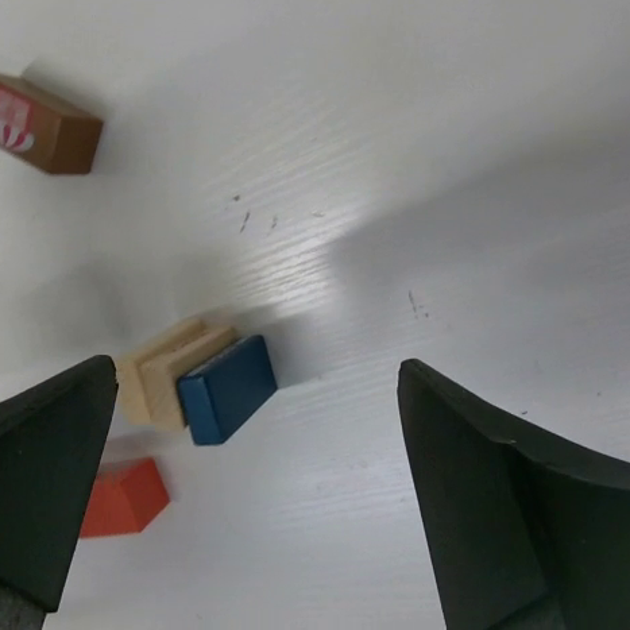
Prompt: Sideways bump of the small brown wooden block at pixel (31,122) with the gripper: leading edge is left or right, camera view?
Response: Left.

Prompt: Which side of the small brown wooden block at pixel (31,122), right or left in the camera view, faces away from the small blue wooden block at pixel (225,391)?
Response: Left.

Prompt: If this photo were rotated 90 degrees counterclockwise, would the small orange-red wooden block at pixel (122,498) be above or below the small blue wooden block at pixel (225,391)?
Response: Below.

